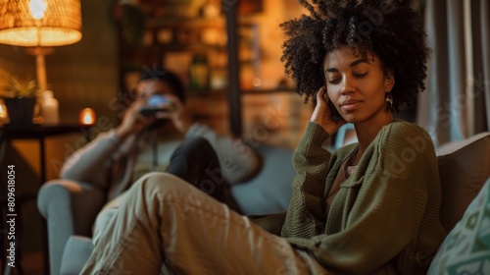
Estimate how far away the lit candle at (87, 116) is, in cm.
250.4
